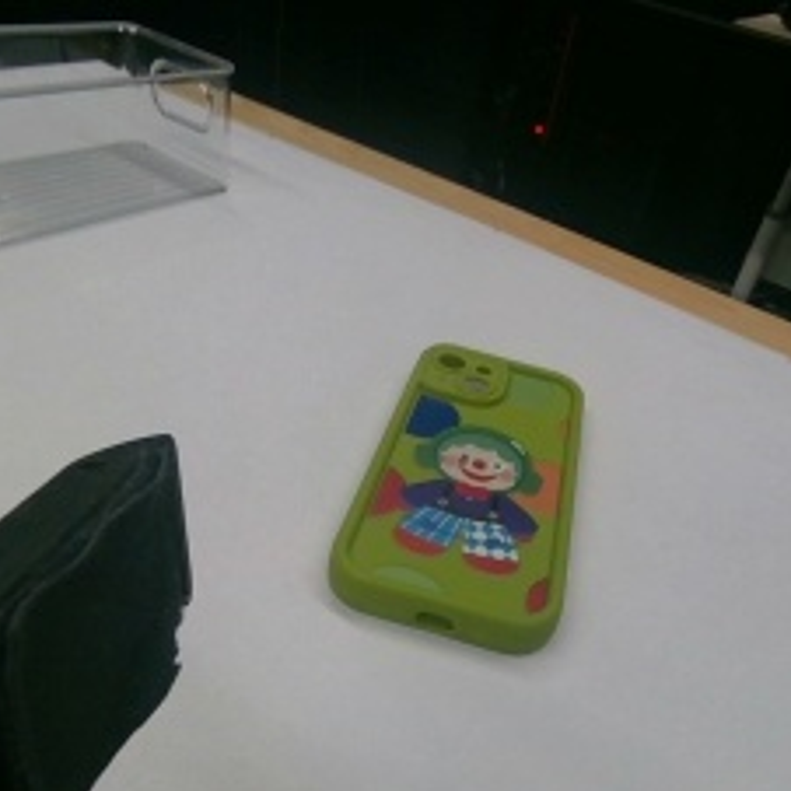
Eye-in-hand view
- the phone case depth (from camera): 25 centimeters.
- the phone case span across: 7 centimeters.
